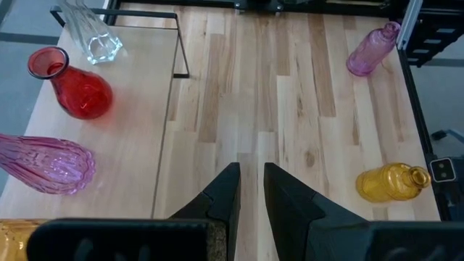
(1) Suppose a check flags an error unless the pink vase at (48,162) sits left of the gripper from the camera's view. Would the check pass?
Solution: Yes.
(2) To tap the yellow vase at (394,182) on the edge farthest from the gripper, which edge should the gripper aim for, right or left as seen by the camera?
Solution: Right.
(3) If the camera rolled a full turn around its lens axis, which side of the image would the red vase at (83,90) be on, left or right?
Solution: Left.
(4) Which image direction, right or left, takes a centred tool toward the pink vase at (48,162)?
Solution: Left.
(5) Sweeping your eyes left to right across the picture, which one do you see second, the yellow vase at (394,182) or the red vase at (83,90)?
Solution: The yellow vase.
